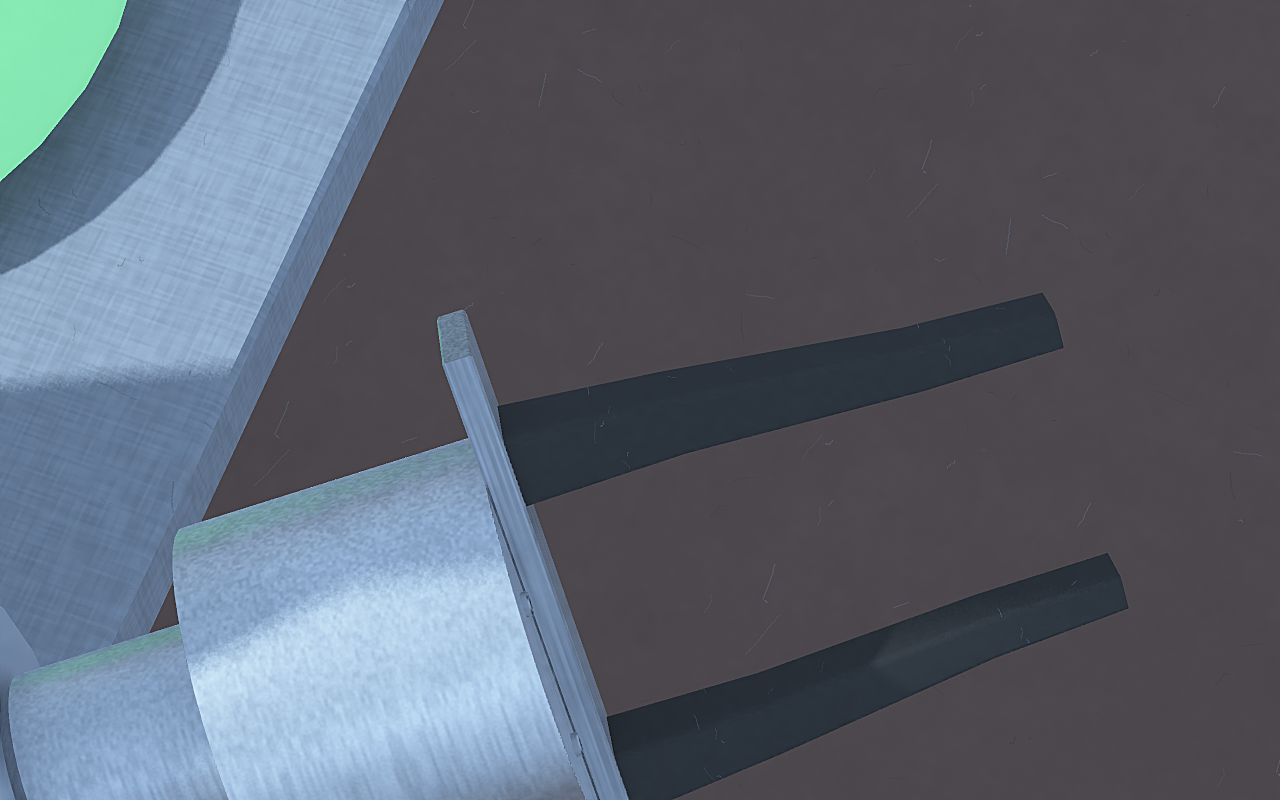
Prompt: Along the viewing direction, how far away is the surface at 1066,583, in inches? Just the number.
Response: 23.9

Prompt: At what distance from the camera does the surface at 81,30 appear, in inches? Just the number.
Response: 31.6

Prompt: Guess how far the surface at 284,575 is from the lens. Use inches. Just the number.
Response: 22.4

